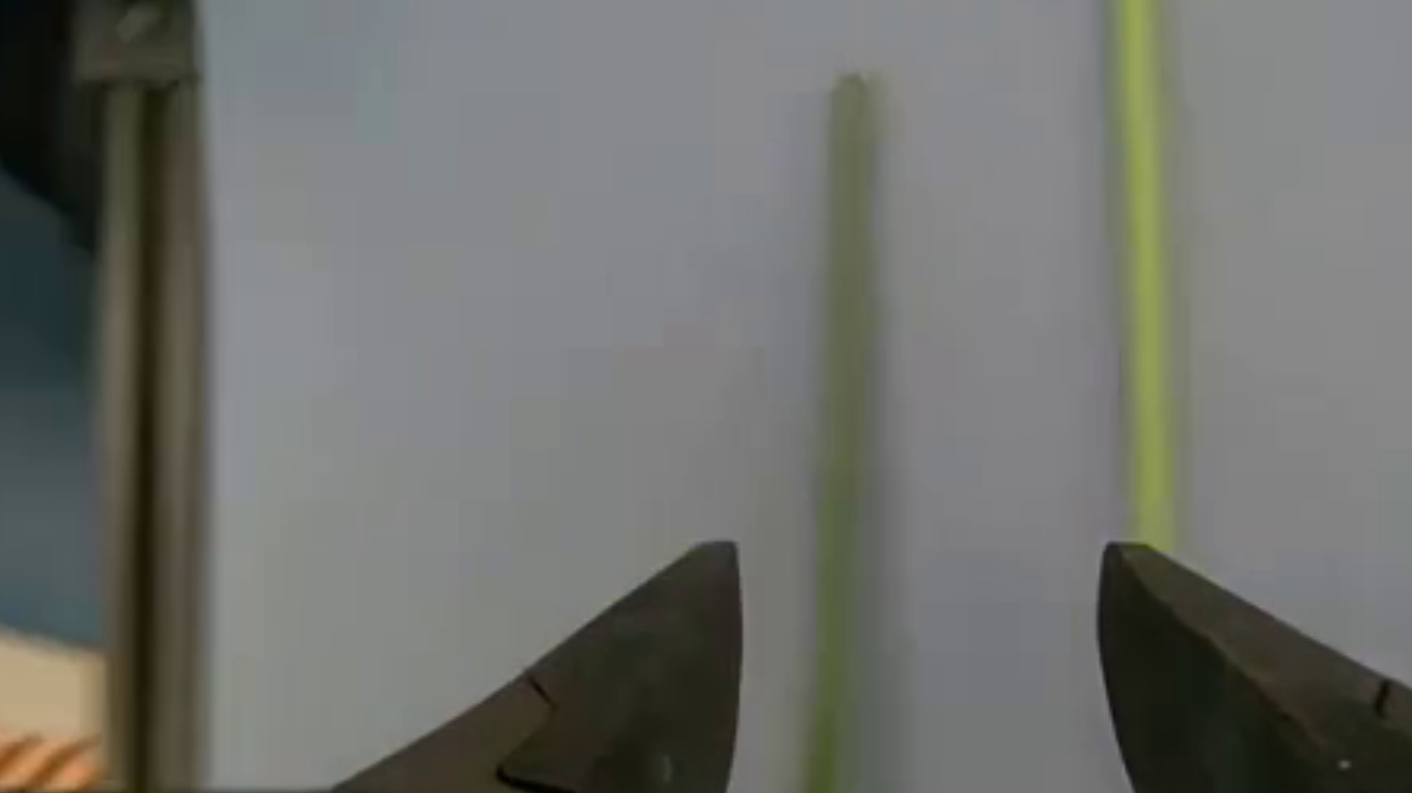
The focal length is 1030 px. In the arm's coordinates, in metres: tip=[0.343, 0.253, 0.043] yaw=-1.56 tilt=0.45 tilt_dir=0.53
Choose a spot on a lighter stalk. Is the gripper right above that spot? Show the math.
Lighter stalk: pixel (1142, 218)
Going straight down, the gripper lands at: (963, 558)
Error right in the image ≈ 0.024 m
Error up in the image ≈ 0.046 m
Image right, in the arm's axes = (cos(yaw), sin(yaw)) = (cos(-1.56), sin(-1.56)) = (0.011, -1.000)
Image up, in the arm's axes = (-sin(yaw), cos(yaw)) = (1.000, 0.011)
Move = error right × image right + error up × image up = 0.024 × (0.011, -1.000) + 0.046 × (1.000, 0.011) = (0.046, -0.023) m
Goal = tip + move = (0.343, 0.253) + (0.046, -0.023) = (0.389, 0.230) m
Length of the move = √(0.046² + (-0.023)²) = 0.051 m
Lined up (within 0.02 m)? 0.051 ≥ 0.02, so no
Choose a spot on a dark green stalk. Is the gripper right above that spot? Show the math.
Dark green stalk: pixel (843, 476)
Going straight down, the gripper lands at: (963, 558)
Error right in the image ≈ -0.016 m
Error up in the image ≈ 0.011 m
Image right, in the arm's axes = (cos(yaw), sin(yaw)) = (cos(-1.56), sin(-1.56)) = (0.011, -1.000)
Image up, in the arm's axes = (-sin(yaw), cos(yaw)) = (1.000, 0.011)
Move = error right × image right + error up × image up = -0.016 × (0.011, -1.000) + 0.011 × (1.000, 0.011) = (0.011, 0.016) m
Goal = tip + move = (0.343, 0.253) + (0.011, 0.016) = (0.354, 0.269) m
Length of the move = √(0.011² + 0.016²) = 0.019 m
Lined up (within 0.02 m)? 0.019 < 0.02, so yes
